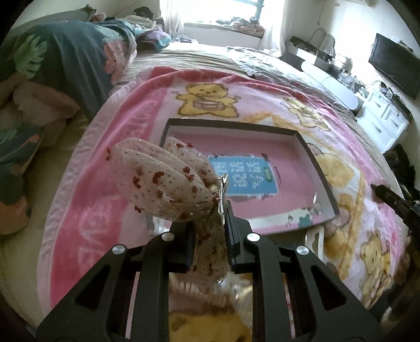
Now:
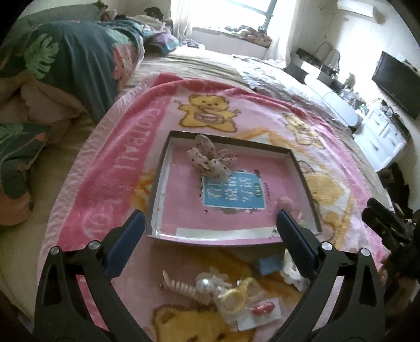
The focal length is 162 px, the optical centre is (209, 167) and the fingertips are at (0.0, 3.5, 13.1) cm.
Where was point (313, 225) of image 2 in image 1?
[330, 209]
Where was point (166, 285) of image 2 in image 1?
[174, 288]
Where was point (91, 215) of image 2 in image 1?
[89, 215]
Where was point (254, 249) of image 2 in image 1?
[272, 238]
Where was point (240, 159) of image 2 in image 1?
[246, 144]
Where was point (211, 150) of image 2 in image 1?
[213, 135]
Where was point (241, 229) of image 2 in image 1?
[254, 217]
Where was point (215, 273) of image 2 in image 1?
[229, 270]
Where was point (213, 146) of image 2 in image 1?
[216, 131]
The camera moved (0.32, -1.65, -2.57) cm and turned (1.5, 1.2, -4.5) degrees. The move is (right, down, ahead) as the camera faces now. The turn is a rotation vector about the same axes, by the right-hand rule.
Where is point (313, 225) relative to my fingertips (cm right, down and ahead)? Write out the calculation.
In image 1: (330, 209)
Lens distortion: too large to triangulate
Estimated depth ≈ 25.5 cm
Right of the camera ≈ 20.5 cm
Down from the camera ≈ 11.4 cm
From the fingertips = (right, down, depth) − fingertips = (20.5, 11.4, 25.5) − (0.0, 3.5, 13.1) = (20.5, 7.9, 12.4) cm
Is that point where the fingertips would close? no
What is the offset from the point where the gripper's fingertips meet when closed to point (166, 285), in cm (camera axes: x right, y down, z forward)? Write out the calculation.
In image 1: (174, 288)
Lens distortion: too large to triangulate
Estimated depth ≈ 16.5 cm
Right of the camera ≈ -5.6 cm
Down from the camera ≈ 15.3 cm
From the fingertips = (right, down, depth) − fingertips = (-5.6, 15.3, 16.5) − (0.0, 3.5, 13.1) = (-5.6, 11.8, 3.4) cm
Is that point where the fingertips would close? no
